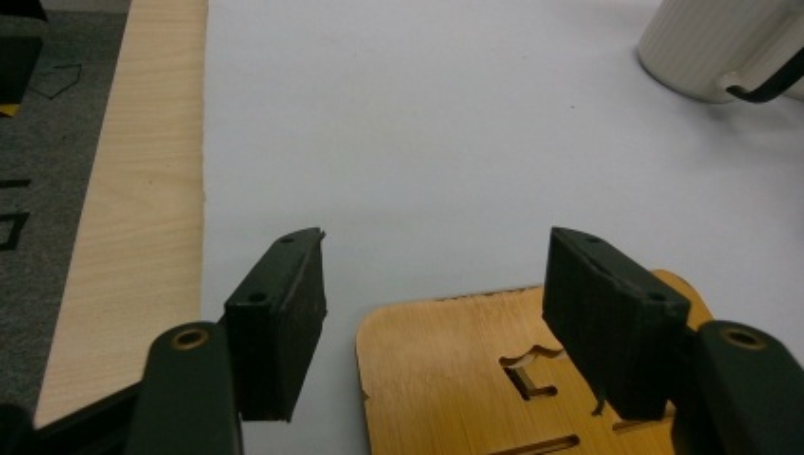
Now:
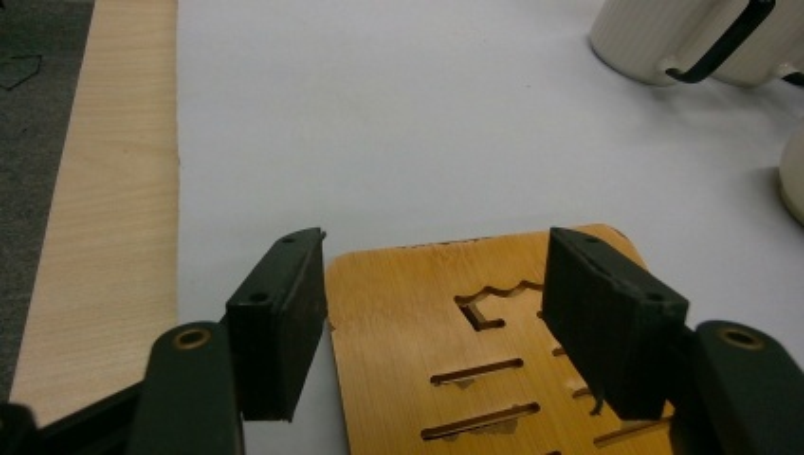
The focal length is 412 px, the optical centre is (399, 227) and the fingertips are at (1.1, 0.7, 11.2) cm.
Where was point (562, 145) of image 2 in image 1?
[611, 173]
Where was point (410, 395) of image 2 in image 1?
out of view
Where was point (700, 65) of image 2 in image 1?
[769, 84]
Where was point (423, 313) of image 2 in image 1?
[465, 378]
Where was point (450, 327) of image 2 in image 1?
[495, 395]
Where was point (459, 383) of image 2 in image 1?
out of view
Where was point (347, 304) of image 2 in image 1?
[382, 367]
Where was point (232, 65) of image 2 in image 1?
[260, 88]
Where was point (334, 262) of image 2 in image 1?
[367, 318]
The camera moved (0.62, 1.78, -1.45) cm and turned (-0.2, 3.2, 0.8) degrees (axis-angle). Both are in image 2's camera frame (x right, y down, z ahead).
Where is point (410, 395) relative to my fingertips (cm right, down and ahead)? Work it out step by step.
In image 1: out of view, so can't triangulate
Depth ~ 13.5 cm
Right of the camera = (x - centre x) * depth / focal length = (410 - 399) * 13.5 / 412 = 0.4 cm
Down from the camera = (y - centre y) * depth / focal length = (395 - 227) * 13.5 / 412 = 5.5 cm
Offset = (right, down, depth) - fingertips = (0.4, 5.5, 13.5) - (1.1, 0.7, 11.2) = (-0.7, 4.8, 2.3) cm
Between the fingers? no
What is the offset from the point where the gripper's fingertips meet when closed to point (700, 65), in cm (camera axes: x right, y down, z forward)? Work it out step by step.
In image 1: (769, 84)
Lens distortion: small
Corrected for the turn = (769, 84) rotated by (0.2, -3.2, -0.8) degrees = (728, 84)
Parallax in x = 728 - 700 = 28 px
Pixels from centre = 728 - 399 = 329 px
Depth = (focal length * move right - pixels from centre * move ahead) / parallax = (412 * 0.62 - 329 * (-1.45)) / 28 = (255.44 - (-477.05)) / 28 = 732.49 / 28 = 26.2 cm
Right of the camera ~ 19.5 cm
Down from the camera ~ -10.4 cm
Offset = (right, down, depth) - fingertips = (19.5, -10.4, 26.2) - (1.1, 0.7, 11.2) = (18.4, -11.1, 15.0) cm
Between the fingers? no
